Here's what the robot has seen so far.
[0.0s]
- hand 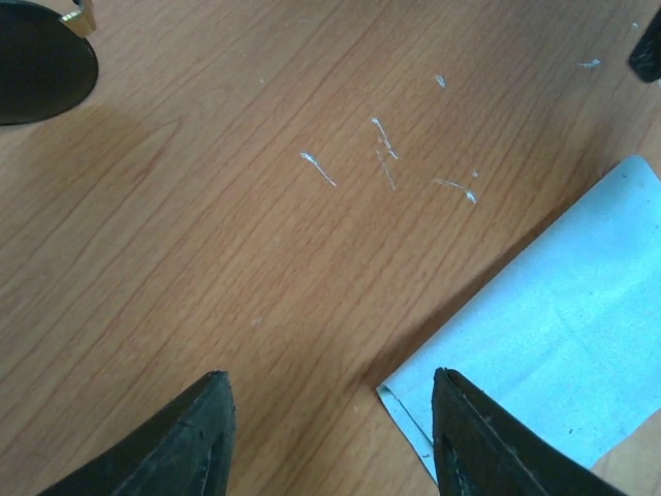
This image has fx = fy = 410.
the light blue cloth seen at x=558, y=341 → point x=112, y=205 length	6.6 inches
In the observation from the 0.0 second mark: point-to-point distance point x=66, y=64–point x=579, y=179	7.7 inches
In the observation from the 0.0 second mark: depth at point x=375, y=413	5.1 inches
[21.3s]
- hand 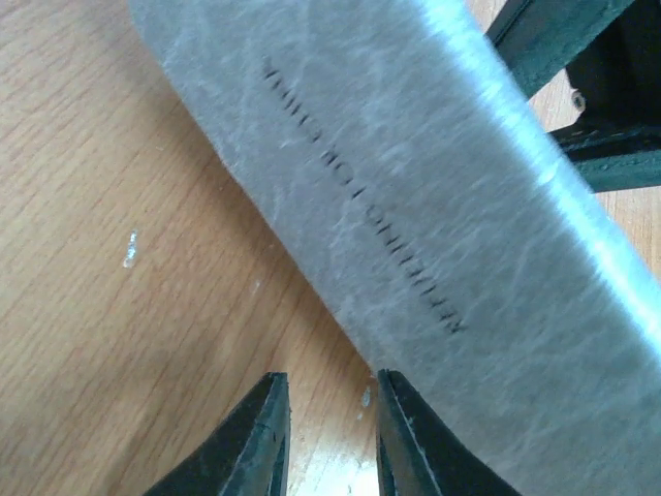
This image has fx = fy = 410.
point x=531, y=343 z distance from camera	2.9 inches
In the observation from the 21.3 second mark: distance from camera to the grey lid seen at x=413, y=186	2.8 inches
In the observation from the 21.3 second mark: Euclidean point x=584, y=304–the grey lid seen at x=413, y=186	1.3 inches
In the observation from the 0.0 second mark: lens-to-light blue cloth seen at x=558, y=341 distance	5.4 inches
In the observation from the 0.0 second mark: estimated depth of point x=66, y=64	5.5 inches
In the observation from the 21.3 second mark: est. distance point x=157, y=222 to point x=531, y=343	3.8 inches
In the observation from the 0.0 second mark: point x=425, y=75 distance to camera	6.8 inches
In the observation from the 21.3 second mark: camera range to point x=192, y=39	3.6 inches
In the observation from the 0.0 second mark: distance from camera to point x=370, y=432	5.1 inches
